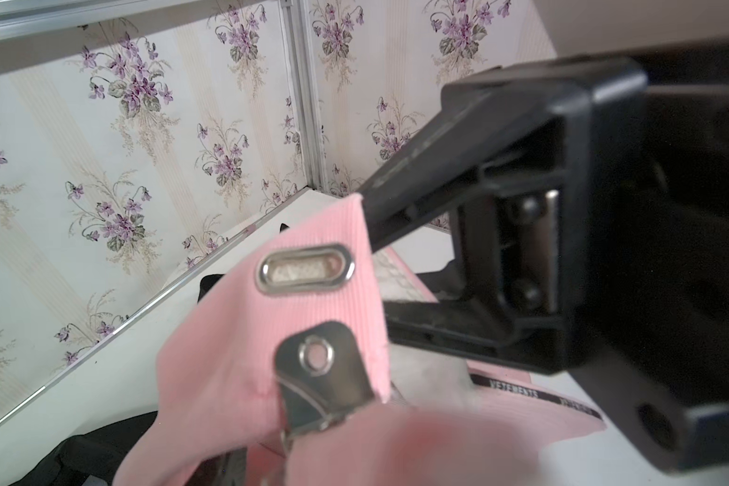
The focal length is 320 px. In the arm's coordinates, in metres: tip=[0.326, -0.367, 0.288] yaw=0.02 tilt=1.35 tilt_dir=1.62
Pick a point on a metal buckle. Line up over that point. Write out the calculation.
Metal buckle: at (323, 368)
Spot straight below the gripper: (326, 434)
Error right in the picture ≈ 0.004 m
Error up in the picture ≈ -0.007 m (measured parallel to the ground, though from here the point appears above the landing spot)
Picture right, in the arm's axes = (cos(yaw), sin(yaw)) = (cos(0.02), sin(0.02)) = (1.000, 0.020)
Picture up, in the arm's axes = (-sin(yaw), cos(yaw)) = (-0.020, 1.000)
Move = error right × picture right + error up × picture up = 0.004 × (1.000, 0.020) + (-0.007) × (-0.020, 1.000) = (0.004, -0.007) m
New position = tip + move = (0.326, -0.367) + (0.004, -0.007) = (0.330, -0.374) m
Length of the move = √(0.004² + (-0.007)²) = 0.008 m
Lined up to begin with (within 0.02 m)? 0.008 < 0.02, so yes
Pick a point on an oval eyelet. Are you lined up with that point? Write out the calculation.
Oval eyelet: at (304, 269)
Spot straight below the gripper: (326, 434)
Error right in the picture ≈ 0.000 m
Error up in the picture ≈ 0.012 m
Picture right, in the arm's axes = (cos(yaw), sin(yaw)) = (cos(0.02), sin(0.02)) = (1.000, 0.020)
Picture up, in the arm's axes = (-sin(yaw), cos(yaw)) = (-0.020, 1.000)
Move = error right × picture right + error up × picture up = 0.000 × (1.000, 0.020) + 0.012 × (-0.020, 1.000) = (0.000, 0.012) m
New position = tip + move = (0.326, -0.367) + (0.000, 0.012) = (0.326, -0.355) m
Length of the move = √(0.000² + 0.012²) = 0.012 m
Lined up (within 0.02 m)? 0.012 < 0.02, so yes
